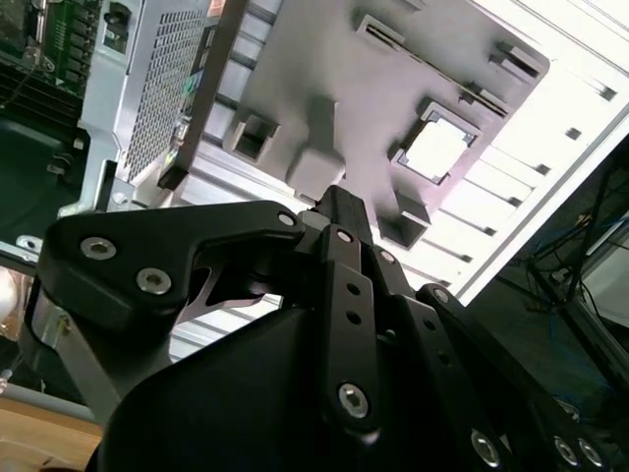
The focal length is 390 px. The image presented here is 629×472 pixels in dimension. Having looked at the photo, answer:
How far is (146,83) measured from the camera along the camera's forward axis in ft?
0.688

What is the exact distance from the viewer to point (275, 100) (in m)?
0.345

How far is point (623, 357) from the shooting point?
3.315 ft

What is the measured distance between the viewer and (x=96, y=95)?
0.186 meters

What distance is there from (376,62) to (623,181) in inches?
50.74

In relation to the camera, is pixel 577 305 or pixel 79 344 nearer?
pixel 79 344

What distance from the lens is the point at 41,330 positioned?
0.261 ft

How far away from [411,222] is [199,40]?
0.246 m

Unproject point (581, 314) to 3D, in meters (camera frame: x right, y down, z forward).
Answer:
(0.743, 0.225, 1.067)

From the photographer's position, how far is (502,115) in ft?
1.051

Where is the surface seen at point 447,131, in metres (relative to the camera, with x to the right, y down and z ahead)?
(0.117, -0.088, 0.338)

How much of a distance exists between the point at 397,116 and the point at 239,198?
0.576 ft

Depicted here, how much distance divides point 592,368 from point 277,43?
2026mm

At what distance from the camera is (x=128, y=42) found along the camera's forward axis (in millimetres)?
174

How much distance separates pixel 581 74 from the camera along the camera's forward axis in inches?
12.95

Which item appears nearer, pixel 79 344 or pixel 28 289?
pixel 79 344

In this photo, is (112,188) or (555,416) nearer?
(555,416)

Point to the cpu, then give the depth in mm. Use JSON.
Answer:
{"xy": [436, 147], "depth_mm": 345}
